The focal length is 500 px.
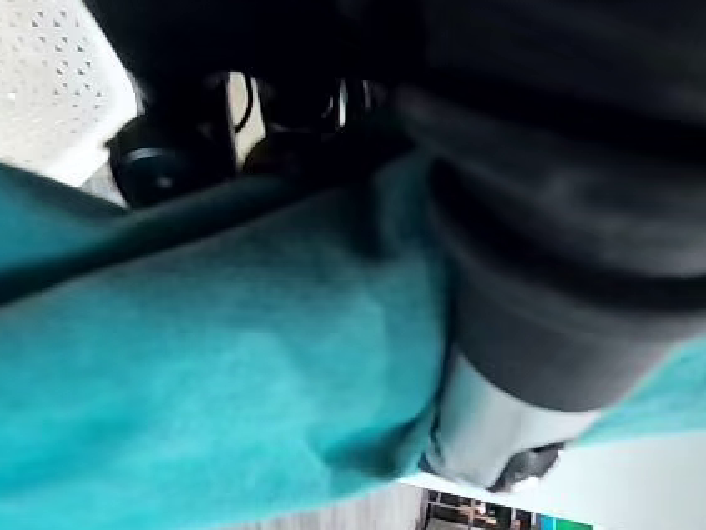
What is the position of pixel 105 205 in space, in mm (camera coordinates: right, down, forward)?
(-38, -9, 82)

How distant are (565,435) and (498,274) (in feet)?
0.12

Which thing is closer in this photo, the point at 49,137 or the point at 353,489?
the point at 353,489

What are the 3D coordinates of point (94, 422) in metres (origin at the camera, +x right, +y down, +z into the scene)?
(-0.044, 0.027, 0.085)

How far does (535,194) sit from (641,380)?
4.4cm

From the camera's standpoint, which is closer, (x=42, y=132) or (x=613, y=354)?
(x=613, y=354)

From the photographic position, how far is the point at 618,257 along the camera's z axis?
2.52 inches

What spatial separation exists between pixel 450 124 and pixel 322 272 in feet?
0.10

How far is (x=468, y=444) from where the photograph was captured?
0.296 feet

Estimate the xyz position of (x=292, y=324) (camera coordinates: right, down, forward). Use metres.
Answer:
(-0.010, 0.010, 0.086)

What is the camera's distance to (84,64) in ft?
1.20

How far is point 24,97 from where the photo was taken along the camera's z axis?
36.0 centimetres

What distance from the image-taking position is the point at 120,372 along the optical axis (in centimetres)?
8.2

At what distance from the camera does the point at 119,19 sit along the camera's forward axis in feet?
0.27

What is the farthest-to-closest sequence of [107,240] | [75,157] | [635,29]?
[75,157], [107,240], [635,29]

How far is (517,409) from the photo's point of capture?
8.2 cm

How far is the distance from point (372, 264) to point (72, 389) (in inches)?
2.07

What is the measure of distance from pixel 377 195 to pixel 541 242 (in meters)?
0.03

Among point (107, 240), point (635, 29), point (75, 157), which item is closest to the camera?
point (635, 29)

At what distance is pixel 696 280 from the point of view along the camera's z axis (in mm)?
67

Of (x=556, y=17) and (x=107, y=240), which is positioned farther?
(x=107, y=240)

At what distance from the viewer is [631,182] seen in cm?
5.9
